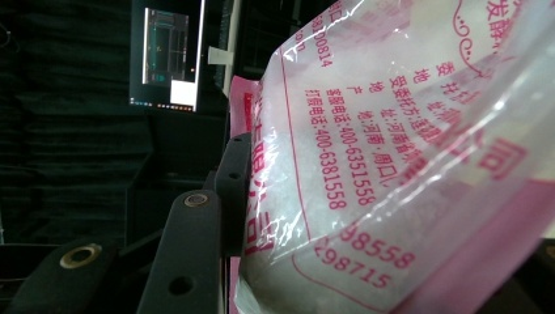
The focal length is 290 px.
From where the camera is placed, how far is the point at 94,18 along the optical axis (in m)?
1.783

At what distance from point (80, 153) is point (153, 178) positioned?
721 millimetres

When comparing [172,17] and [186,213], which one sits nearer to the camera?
[186,213]

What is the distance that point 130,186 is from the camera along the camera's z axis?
60.55 inches

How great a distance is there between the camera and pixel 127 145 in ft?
6.701

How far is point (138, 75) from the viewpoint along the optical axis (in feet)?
5.505

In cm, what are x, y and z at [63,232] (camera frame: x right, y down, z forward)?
(-162.6, 56.9, 213.7)

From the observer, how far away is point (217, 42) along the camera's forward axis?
5.510ft

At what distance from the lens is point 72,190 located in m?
2.073

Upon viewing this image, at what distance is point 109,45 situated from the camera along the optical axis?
1835 mm

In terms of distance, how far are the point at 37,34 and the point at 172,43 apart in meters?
0.914

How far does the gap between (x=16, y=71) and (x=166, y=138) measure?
3.396 ft

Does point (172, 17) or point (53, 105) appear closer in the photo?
point (172, 17)

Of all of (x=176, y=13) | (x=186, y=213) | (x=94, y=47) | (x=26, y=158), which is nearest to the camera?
(x=186, y=213)

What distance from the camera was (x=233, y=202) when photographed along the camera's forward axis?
0.083 meters

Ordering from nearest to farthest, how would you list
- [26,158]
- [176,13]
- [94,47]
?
[176,13]
[94,47]
[26,158]

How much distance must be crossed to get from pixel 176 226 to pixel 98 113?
7.400ft

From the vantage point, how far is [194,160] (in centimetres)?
194.7

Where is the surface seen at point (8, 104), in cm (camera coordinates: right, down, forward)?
(-177.2, -35.1, 185.8)

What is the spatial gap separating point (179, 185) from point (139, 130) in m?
0.639

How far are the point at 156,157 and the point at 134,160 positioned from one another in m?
0.280

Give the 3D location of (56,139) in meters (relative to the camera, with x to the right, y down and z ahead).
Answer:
(-1.539, -0.125, 1.963)

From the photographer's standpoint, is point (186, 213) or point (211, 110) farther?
point (211, 110)
